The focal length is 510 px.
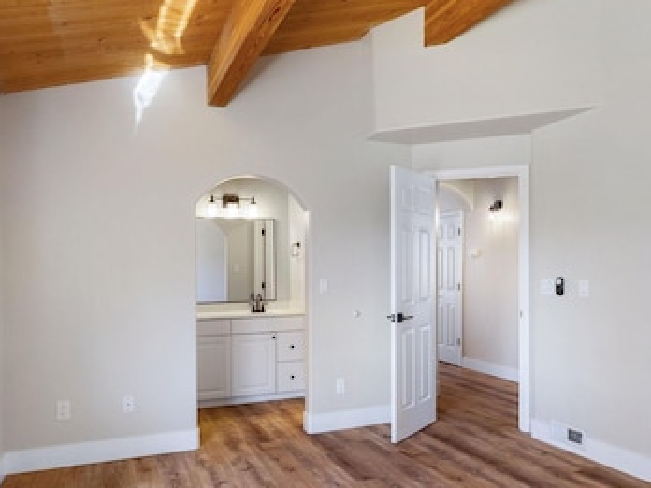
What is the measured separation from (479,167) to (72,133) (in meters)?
3.00

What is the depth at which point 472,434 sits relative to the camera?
3.89 m

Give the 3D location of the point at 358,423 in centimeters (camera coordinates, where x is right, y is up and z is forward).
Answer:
(26, -147, 406)

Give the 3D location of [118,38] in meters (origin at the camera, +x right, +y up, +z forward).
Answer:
(-1.16, 1.14, 2.99)

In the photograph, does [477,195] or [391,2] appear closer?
[391,2]

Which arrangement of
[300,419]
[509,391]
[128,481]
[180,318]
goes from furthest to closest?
[509,391], [300,419], [180,318], [128,481]

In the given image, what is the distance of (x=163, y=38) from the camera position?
3127 millimetres

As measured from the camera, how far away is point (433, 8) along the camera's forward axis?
12.5 feet

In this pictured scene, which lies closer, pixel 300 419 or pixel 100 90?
pixel 100 90

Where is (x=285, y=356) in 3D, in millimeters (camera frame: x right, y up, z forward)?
(-388, -1087, 4840)

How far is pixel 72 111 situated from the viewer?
11.3ft

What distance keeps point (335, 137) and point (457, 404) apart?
272 centimetres

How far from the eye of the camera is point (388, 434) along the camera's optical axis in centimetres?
388

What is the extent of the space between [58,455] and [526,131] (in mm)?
4034

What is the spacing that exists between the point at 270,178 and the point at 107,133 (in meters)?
1.15

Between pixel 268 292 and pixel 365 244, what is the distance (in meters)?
1.68

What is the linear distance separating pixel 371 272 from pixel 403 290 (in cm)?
47

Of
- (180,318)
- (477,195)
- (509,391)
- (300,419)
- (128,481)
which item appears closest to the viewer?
(128,481)

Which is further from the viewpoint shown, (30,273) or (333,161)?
(333,161)

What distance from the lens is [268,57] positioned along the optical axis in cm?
398

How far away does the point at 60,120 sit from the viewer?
3.41m

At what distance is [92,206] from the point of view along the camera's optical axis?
3.44m

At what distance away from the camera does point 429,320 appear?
4.18 metres
